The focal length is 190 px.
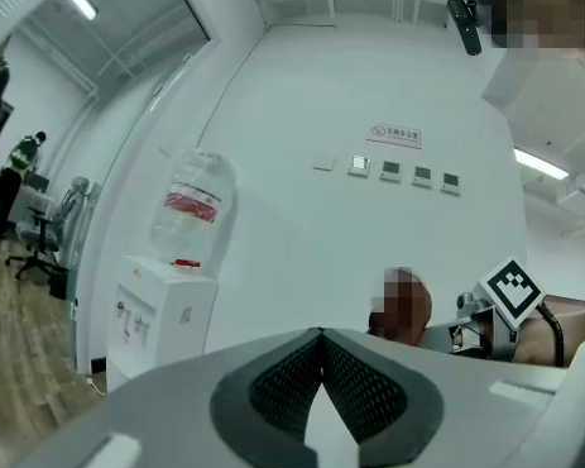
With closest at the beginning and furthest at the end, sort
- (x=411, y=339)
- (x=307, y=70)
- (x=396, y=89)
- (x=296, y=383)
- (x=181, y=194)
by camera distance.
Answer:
(x=296, y=383)
(x=411, y=339)
(x=181, y=194)
(x=396, y=89)
(x=307, y=70)

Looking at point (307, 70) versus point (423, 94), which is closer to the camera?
point (423, 94)

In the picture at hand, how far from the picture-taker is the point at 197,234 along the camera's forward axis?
26.46 inches

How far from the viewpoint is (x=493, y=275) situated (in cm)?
14.2

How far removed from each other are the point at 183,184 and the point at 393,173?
31.63 inches

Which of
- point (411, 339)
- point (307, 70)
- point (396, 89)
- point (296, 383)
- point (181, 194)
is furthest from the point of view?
point (307, 70)

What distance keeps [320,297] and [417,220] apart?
1.551 ft

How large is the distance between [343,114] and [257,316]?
3.283ft

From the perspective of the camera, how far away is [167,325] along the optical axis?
0.534m

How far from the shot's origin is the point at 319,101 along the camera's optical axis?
35.39 inches

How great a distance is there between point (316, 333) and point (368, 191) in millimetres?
713

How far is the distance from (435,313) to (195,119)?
163.7cm

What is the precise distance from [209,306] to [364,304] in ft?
2.027

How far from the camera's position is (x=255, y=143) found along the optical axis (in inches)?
36.66

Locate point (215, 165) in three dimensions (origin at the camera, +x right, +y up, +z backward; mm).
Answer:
(-290, 254, -682)

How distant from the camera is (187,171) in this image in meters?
0.652

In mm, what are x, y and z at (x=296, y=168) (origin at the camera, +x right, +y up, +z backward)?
(13, 289, -826)

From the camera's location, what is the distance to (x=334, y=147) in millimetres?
801

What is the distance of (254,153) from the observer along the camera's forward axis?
0.915 m

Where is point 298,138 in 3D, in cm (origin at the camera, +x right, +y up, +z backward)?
(2.1, 45.8, -86.6)

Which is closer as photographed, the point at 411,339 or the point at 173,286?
the point at 411,339

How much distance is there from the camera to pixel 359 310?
24.32 inches

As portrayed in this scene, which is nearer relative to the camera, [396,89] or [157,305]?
[157,305]
